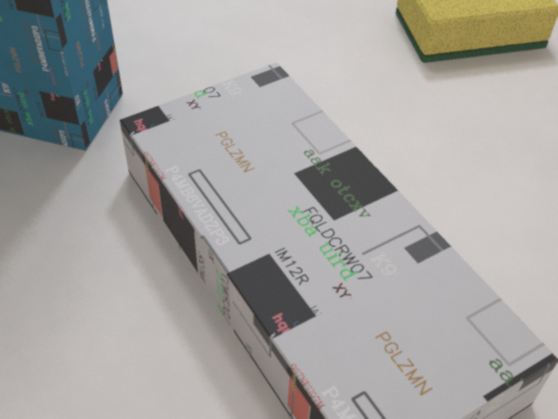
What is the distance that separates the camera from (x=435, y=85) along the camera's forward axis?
19.72 inches

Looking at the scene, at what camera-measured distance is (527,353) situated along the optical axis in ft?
1.055

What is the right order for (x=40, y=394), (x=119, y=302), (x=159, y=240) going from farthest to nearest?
1. (x=159, y=240)
2. (x=119, y=302)
3. (x=40, y=394)

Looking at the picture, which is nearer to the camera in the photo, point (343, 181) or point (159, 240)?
point (343, 181)

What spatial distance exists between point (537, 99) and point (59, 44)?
30.0 centimetres

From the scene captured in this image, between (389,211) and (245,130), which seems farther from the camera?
(245,130)

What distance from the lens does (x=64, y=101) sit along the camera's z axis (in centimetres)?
42.5

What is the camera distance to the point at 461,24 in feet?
1.630

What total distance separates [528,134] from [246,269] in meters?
0.224

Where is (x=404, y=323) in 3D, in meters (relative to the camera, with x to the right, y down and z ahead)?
(0.055, 0.049, 0.330)

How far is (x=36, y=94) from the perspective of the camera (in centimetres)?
42.8

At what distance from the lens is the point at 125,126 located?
40.6 cm

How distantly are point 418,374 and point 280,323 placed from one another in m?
0.062

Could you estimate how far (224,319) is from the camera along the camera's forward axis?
37.9 centimetres

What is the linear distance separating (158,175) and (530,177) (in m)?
0.219

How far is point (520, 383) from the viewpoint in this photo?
313 millimetres

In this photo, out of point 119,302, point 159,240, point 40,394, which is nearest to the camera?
point 40,394

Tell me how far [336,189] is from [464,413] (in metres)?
0.127

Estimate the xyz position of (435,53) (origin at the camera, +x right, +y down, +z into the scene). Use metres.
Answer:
(0.106, -0.105, 0.513)

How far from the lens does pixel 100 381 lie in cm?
35.5

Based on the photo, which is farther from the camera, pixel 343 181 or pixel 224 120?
pixel 224 120

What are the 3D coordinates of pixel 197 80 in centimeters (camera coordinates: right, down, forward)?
(-5.3, -8.4, 49.8)
